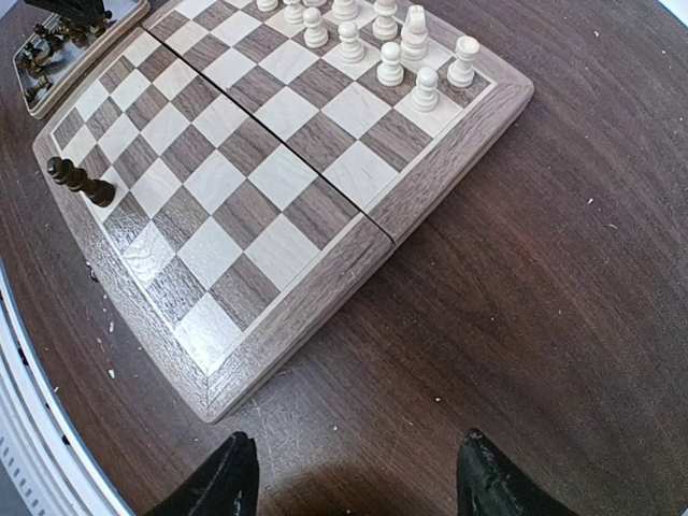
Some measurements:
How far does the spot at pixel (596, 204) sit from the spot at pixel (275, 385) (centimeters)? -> 23.3 centimeters
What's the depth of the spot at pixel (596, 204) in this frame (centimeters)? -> 20.3 centimeters
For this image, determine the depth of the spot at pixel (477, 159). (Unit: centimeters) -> 20.3 centimeters
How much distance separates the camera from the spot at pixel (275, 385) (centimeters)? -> 19.9 centimeters
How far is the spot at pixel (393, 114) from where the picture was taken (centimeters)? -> 19.8 centimeters
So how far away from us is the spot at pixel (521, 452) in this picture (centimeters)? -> 17.9 centimeters
